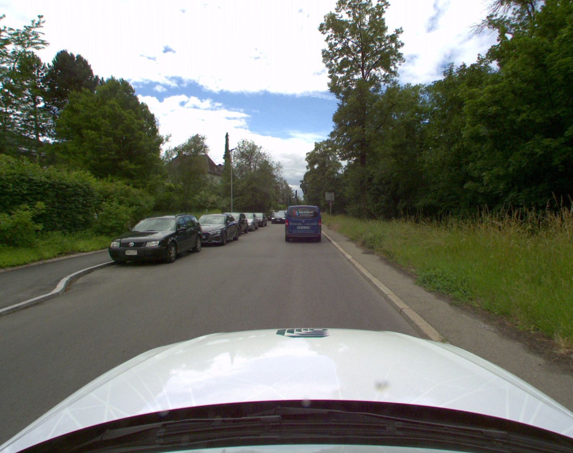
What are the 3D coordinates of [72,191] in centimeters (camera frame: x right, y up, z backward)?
(-755, 123, -1138)

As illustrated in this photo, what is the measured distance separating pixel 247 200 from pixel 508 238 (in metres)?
45.4

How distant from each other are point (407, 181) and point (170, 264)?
25.3 metres

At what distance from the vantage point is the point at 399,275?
710 cm

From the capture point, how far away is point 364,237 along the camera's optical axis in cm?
1310

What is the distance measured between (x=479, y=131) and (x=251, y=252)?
10389mm

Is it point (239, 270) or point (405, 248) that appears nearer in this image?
point (239, 270)

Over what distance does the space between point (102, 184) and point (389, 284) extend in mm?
13177

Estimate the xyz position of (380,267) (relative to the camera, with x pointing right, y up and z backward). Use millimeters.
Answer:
(2433, -1042, -8051)

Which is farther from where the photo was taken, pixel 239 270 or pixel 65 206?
pixel 65 206

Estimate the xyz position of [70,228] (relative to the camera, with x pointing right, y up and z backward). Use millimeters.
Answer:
(-7697, -68, -11541)

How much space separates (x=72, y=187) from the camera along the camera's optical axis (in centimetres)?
1137

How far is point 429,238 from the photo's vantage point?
8.05 m

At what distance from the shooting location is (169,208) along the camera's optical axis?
3284 cm

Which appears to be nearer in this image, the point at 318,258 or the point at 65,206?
the point at 318,258

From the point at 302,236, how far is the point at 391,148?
19.0m

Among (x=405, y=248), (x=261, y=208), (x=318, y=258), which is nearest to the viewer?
(x=405, y=248)

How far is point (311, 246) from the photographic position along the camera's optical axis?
14067 millimetres

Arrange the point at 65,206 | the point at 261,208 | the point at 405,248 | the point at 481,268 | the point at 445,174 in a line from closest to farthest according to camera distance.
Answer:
the point at 481,268 → the point at 405,248 → the point at 65,206 → the point at 445,174 → the point at 261,208

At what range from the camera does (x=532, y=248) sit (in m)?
5.69

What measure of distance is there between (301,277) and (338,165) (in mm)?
52432

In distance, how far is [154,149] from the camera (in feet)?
97.8

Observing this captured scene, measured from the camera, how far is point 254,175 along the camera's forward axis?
48920 mm
